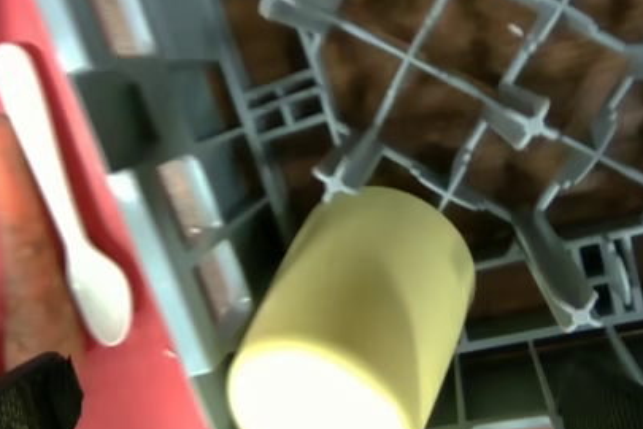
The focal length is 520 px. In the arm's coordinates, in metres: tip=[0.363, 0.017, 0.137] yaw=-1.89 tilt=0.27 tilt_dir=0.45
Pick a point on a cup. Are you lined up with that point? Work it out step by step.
Cup: at (353, 328)
Spot straight below the gripper: (360, 248)
Gap right in the picture ~ 0.002 m
Gap up in the picture ~ -0.013 m
Picture right, in the arm's axes = (cos(yaw), sin(yaw)) = (cos(-1.89), sin(-1.89)) = (-0.314, -0.949)
Picture up, in the arm's axes = (-sin(yaw), cos(yaw)) = (0.949, -0.314)
Move = gap right * picture right + gap up * picture up = 0.002 * (-0.314, -0.949) + (-0.013) * (0.949, -0.314) = (-0.013, 0.002) m
Target = tip + move = (0.363, 0.017) + (-0.013, 0.002) = (0.350, 0.019) m
Distance to move = sqrt((-0.013)**2 + 0.002**2) = 0.013 m
Lined up (within 0.02 m)? 0.013 < 0.02, so yes
